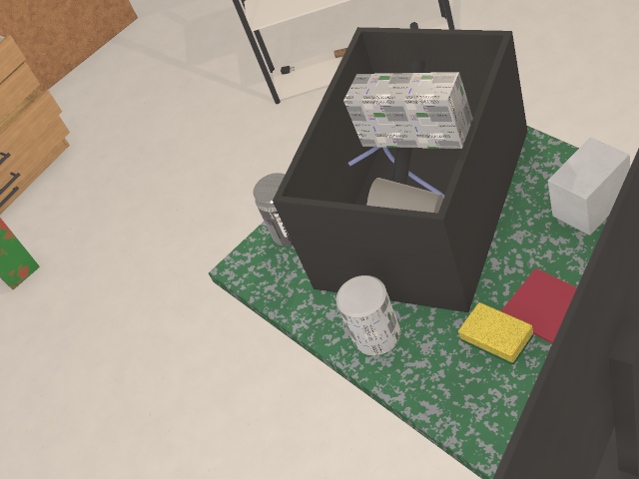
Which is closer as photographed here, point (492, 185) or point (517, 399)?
point (517, 399)

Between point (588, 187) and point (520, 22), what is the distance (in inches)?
69.50

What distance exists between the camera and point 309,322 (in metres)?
1.522

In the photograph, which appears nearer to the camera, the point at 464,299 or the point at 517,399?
the point at 517,399

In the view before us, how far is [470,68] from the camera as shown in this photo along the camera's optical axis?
156.9 cm

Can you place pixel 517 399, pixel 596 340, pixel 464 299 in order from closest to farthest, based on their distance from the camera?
pixel 596 340 → pixel 517 399 → pixel 464 299

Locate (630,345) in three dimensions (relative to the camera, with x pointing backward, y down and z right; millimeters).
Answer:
(-1032, 113, 332)

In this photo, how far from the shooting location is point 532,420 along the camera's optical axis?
0.832 metres

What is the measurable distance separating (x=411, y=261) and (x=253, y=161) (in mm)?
1661

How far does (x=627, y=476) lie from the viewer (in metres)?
1.221

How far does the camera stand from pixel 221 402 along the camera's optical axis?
2465mm

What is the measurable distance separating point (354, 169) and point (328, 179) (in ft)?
0.335

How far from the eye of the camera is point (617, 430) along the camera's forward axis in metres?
1.148

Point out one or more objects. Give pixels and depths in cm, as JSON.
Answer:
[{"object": "tile", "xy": [541, 303], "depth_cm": 142.1}]

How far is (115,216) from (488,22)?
133.9 centimetres

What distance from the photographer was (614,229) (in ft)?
3.051

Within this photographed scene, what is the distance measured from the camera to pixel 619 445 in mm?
1176

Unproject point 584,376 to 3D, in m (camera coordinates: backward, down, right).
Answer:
(-0.961, 0.136, 0.263)
